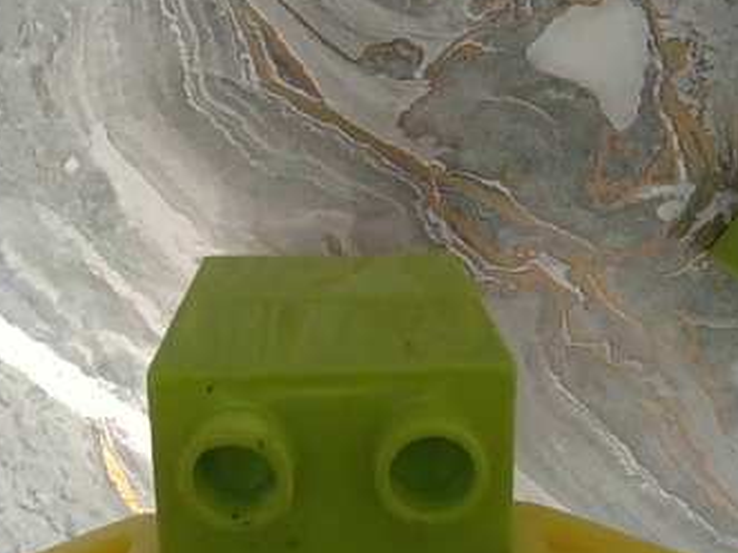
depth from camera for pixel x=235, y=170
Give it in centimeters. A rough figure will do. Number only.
15
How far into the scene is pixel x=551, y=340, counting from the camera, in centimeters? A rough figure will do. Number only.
16
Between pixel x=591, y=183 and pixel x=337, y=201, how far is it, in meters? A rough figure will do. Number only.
0.04
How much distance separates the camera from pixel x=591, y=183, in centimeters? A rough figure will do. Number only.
15
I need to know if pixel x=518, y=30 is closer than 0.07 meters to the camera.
no
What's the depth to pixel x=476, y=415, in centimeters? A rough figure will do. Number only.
7
